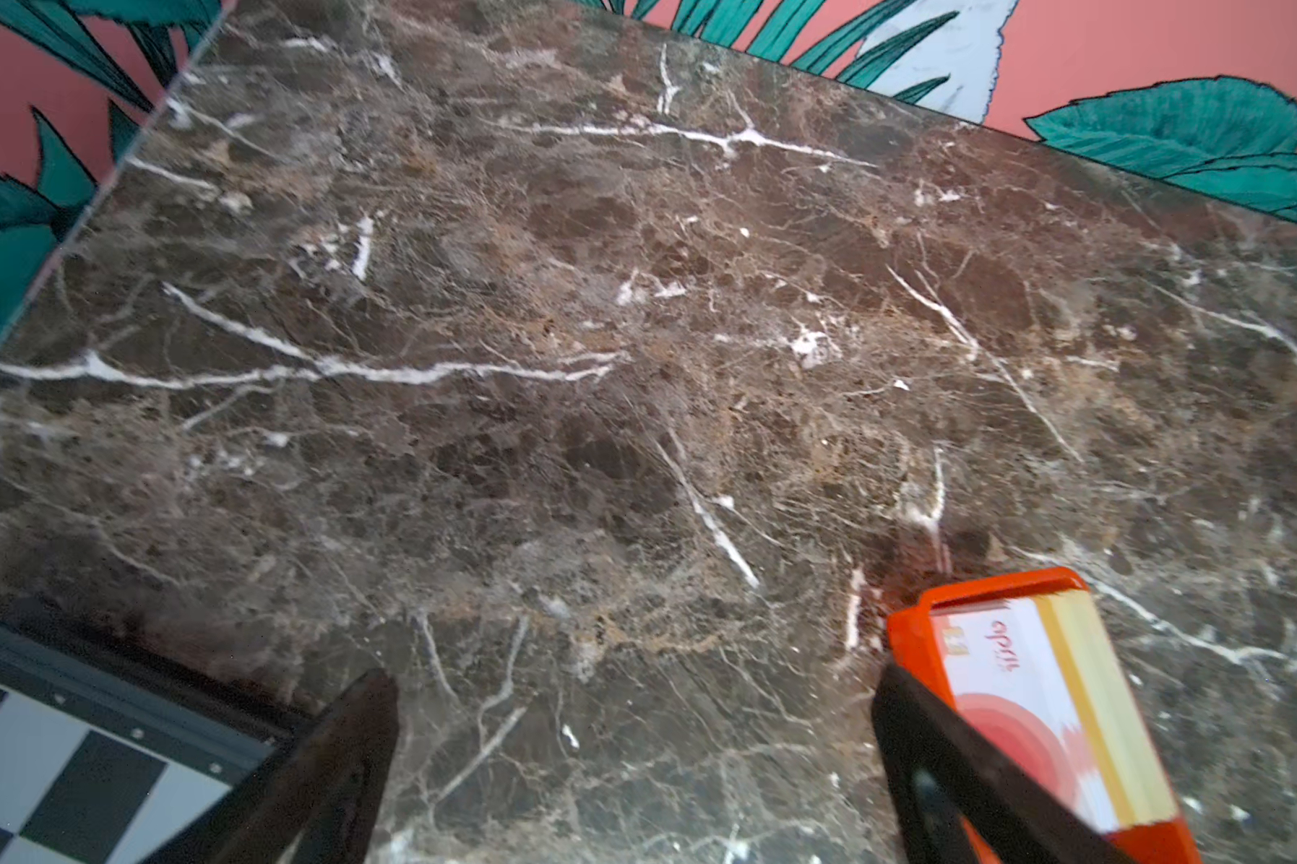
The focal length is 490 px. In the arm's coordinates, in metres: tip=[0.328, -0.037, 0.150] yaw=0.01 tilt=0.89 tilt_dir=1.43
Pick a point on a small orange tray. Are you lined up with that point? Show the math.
Small orange tray: pixel (1147, 841)
Spot straight below the gripper: (570, 667)
Error right in the image: about 0.245 m
Error up in the image: about -0.065 m
Image right, in the arm's axes = (cos(yaw), sin(yaw)) = (cos(0.01), sin(0.01)) = (1.000, 0.010)
Image up, in the arm's axes = (-sin(yaw), cos(yaw)) = (-0.010, 1.000)
Move = error right * image right + error up * image up = 0.245 * (1.000, 0.010) + (-0.065) * (-0.010, 1.000) = (0.246, -0.063) m
Target = tip + move = (0.328, -0.037) + (0.246, -0.063) = (0.574, -0.100) m
Length of the move = sqrt(0.246^2 + (-0.063)^2) = 0.254 m
Lined up (within 0.02 m)? 0.254 >= 0.02, so no
